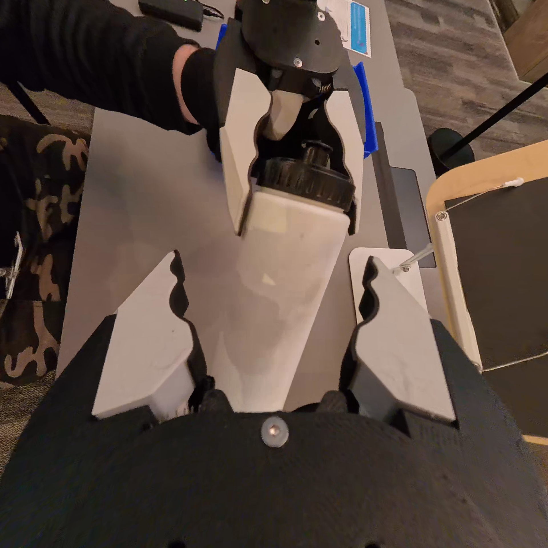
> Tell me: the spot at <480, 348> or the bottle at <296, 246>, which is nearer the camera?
The bottle at <296, 246>
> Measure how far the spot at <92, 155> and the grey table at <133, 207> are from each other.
11.5 centimetres
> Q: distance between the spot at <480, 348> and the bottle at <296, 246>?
28.7 centimetres
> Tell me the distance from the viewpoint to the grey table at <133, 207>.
38.8 centimetres
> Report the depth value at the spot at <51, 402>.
5.8 centimetres
